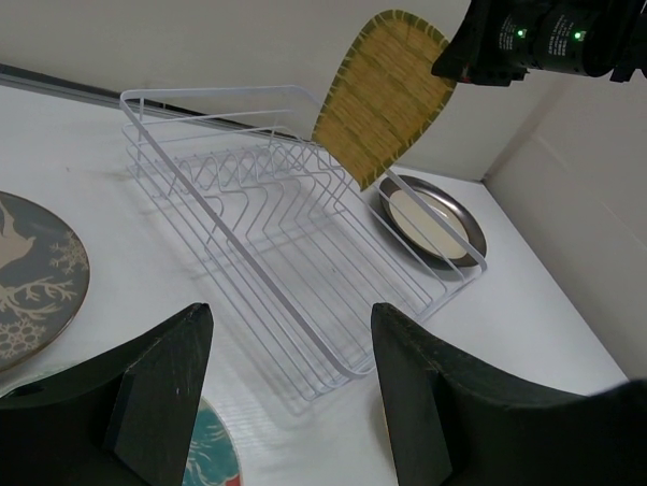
To line up with the gripper, should the red-and-teal plate at 212,474 travel right or left across the picture?
right
In the picture, would the red-and-teal plate at 212,474 be moved right or left to get to the grey deer plate at 8,281?
left
Where is the grey deer plate at 8,281 vertically in the frame compared to the red-and-teal plate at 212,474, up or down?
up
